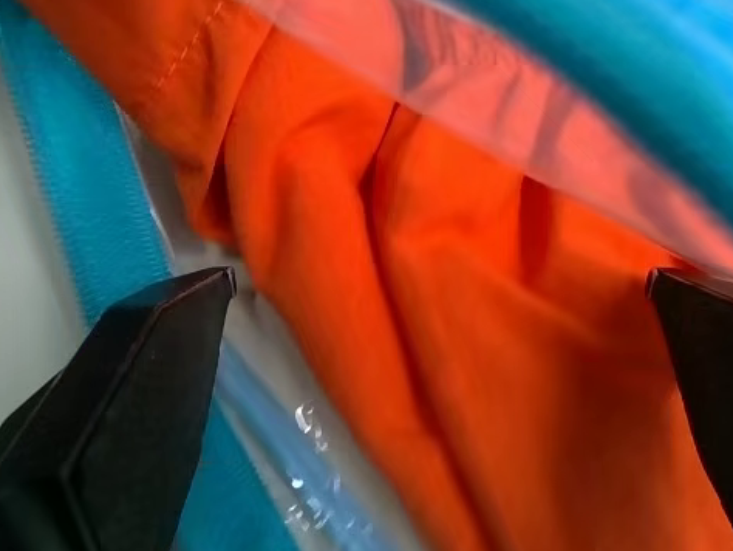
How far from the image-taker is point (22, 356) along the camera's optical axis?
0.097 m

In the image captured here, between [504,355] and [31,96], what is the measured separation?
3.26 inches

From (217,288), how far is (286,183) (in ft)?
0.065

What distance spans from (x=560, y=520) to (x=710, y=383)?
0.028 metres

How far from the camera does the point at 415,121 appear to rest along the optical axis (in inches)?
4.11

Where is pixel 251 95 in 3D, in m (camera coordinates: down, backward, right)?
(-0.028, -0.095, -0.018)

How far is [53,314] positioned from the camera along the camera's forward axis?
0.100 metres

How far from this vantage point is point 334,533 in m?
0.092

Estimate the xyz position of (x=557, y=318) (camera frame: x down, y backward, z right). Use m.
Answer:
(0.007, -0.097, 0.031)

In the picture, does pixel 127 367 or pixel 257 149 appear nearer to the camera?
pixel 127 367

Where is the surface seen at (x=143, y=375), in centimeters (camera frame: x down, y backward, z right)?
(1.1, -6.9, -2.4)

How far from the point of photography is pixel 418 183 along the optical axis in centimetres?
9.8

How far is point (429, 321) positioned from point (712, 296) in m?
0.039

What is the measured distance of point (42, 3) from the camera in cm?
9.1

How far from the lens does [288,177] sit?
0.094 metres

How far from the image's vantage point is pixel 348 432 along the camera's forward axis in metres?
0.089

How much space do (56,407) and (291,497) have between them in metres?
0.039

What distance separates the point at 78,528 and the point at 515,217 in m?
0.076

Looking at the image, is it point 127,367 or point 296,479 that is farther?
point 296,479

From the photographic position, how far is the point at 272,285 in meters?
0.092
